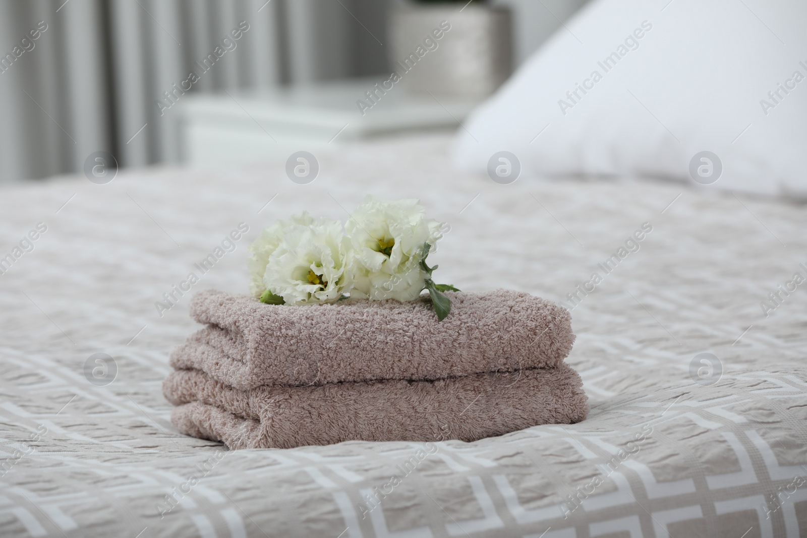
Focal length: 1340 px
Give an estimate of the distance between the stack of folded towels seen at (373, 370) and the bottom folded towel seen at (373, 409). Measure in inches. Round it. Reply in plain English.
The straight-line distance between the stack of folded towels seen at (373, 370) and the bottom folded towel seen at (373, 409) is 1 in.
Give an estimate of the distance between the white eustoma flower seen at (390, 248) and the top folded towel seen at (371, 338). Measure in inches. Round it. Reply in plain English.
The straight-line distance between the white eustoma flower seen at (390, 248) and the top folded towel seen at (371, 338) is 3 in.
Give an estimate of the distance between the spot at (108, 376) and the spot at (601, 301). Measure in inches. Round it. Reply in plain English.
The straight-line distance between the spot at (108, 376) and the spot at (601, 301) is 19 in.
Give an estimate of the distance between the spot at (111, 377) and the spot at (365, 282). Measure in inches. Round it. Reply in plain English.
The straight-line distance between the spot at (111, 377) and the spot at (365, 282) is 12 in.
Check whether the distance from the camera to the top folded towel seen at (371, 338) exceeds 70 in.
nope
